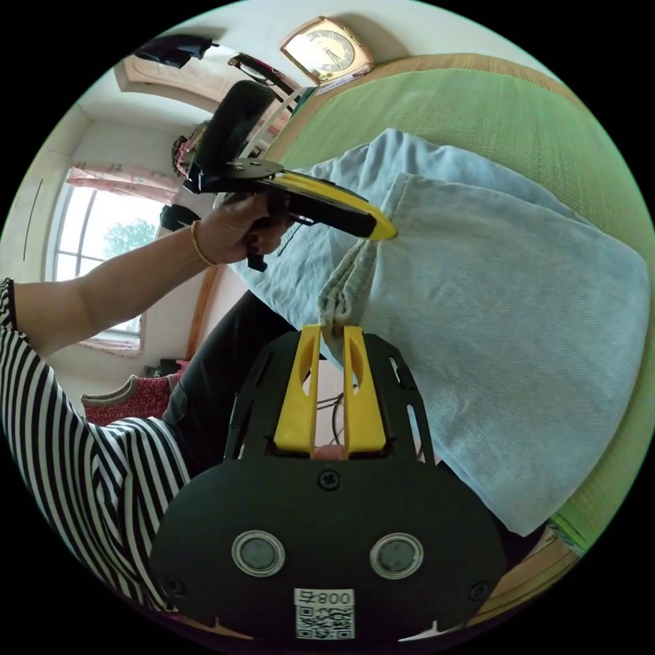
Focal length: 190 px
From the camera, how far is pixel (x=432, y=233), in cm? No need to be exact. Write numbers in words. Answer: twenty centimetres
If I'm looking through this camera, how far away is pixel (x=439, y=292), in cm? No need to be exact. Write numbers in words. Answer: nineteen centimetres
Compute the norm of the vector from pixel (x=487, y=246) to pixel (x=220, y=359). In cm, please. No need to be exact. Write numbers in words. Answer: fifty centimetres
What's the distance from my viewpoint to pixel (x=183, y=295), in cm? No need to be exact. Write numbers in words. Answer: two hundred eighty-seven centimetres
